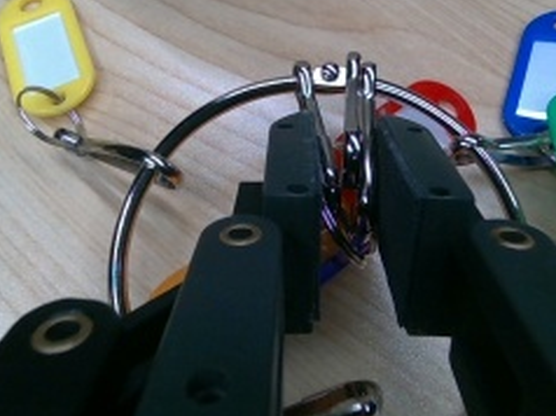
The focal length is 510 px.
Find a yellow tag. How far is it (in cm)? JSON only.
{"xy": [40, 36], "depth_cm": 14.3}
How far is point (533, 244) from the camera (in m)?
0.068
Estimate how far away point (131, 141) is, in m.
0.131
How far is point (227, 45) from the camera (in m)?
0.147
